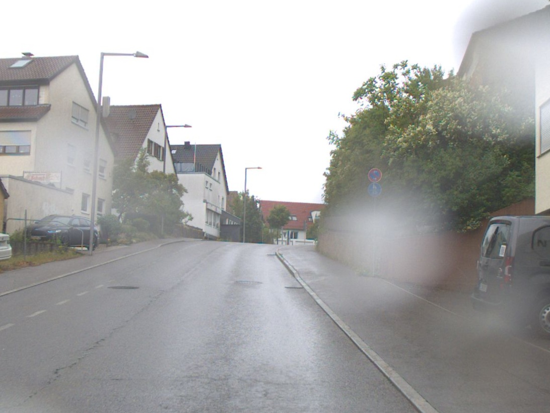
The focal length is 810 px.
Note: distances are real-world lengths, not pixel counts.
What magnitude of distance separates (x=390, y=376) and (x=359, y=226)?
73.7 ft

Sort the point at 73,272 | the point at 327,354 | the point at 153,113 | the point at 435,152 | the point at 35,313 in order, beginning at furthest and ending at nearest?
the point at 153,113
the point at 435,152
the point at 73,272
the point at 35,313
the point at 327,354

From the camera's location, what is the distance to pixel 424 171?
25.1 m

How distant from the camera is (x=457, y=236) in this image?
25.0 meters

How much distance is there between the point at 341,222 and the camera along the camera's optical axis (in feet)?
121

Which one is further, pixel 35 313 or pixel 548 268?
pixel 35 313

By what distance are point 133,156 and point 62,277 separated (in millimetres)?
37552

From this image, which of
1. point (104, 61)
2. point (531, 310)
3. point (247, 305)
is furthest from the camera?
point (104, 61)

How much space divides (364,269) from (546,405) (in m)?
18.8

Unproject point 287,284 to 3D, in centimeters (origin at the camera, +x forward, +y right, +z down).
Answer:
(2192, 35, 202)

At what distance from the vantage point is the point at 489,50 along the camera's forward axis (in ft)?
134

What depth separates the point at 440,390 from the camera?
771 centimetres

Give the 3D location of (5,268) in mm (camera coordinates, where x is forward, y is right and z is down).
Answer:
(23843, -7932, 1737)

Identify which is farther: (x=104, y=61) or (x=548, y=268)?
(x=104, y=61)

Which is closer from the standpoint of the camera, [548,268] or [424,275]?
[548,268]

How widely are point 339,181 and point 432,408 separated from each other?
111ft

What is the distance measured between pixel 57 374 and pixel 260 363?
2.29 m

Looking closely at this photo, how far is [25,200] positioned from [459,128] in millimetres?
19492

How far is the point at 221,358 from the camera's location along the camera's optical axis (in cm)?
952

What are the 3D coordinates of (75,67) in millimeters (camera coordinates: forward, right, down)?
(52457, -12875, -8498)

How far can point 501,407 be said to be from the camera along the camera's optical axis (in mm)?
6920

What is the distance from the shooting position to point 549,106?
2093 cm

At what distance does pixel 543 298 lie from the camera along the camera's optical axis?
40.5 ft
